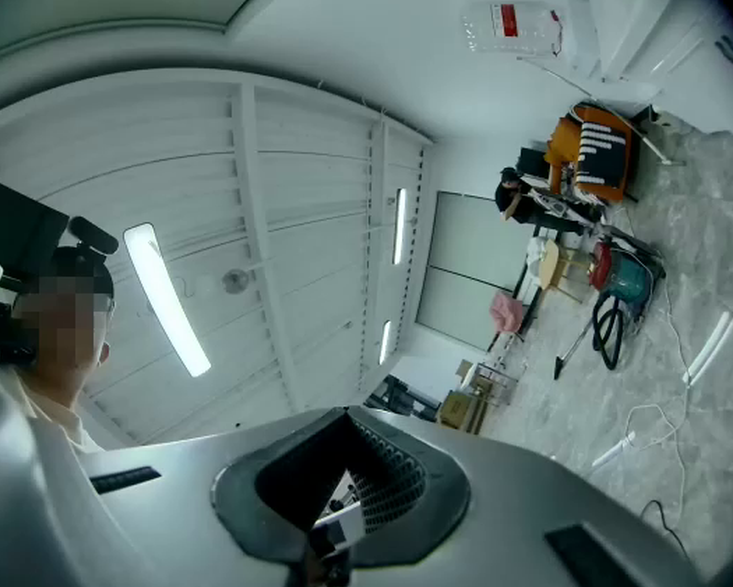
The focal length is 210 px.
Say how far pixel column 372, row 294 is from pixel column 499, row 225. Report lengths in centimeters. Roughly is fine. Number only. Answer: 300
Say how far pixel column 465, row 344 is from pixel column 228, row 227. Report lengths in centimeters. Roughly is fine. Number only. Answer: 567
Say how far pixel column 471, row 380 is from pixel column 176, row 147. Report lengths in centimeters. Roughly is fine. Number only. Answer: 468
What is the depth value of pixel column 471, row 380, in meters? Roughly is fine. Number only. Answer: 3.34
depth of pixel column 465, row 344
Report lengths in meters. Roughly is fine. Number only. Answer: 5.29
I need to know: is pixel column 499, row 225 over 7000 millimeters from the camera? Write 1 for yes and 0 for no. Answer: 0
